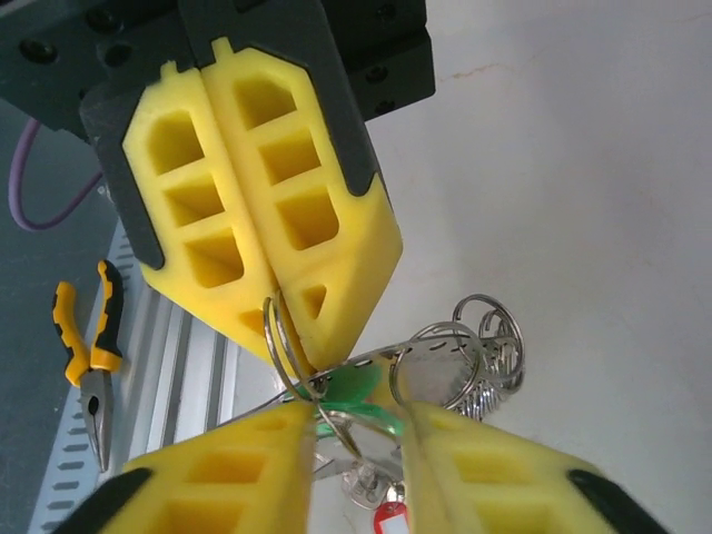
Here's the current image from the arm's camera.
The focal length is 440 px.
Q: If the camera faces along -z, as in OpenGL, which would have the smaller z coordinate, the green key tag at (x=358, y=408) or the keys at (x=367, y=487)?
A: the keys
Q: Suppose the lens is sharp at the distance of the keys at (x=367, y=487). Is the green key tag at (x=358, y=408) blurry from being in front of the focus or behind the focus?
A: in front of the focus
